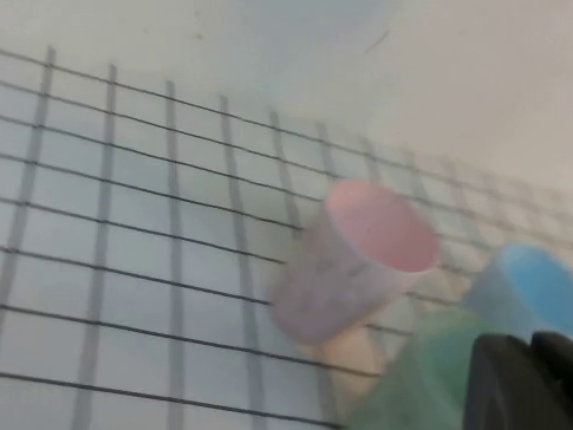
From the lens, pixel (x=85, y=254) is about 398 mm away.
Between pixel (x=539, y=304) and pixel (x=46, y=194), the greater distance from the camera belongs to pixel (x=539, y=304).
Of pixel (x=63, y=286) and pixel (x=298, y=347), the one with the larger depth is pixel (x=298, y=347).
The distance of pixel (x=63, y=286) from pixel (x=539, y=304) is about 304 mm.
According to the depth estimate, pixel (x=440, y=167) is 715 mm from the camera.
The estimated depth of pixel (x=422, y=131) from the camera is 670 mm.
